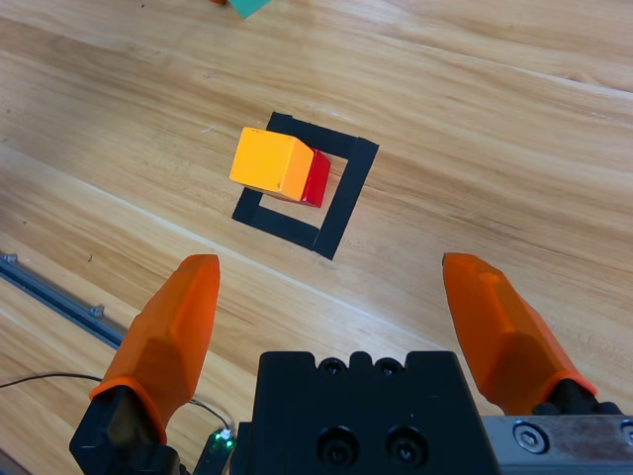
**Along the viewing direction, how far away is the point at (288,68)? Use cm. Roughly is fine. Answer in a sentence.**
The point at (288,68) lies at roughly 35 cm from the camera.

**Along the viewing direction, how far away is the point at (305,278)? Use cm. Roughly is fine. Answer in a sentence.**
From where the picture was taken, the point at (305,278) is about 33 cm away.

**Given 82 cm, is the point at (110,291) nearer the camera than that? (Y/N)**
Y.

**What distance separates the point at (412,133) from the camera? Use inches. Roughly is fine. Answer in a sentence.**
From where the picture was taken, the point at (412,133) is about 12 in away.

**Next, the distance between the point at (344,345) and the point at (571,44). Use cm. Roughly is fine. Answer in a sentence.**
The 3D distance between the point at (344,345) and the point at (571,44) comes to 28 cm.

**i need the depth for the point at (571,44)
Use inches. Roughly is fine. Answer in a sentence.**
From where the picture was taken, the point at (571,44) is about 11 in away.

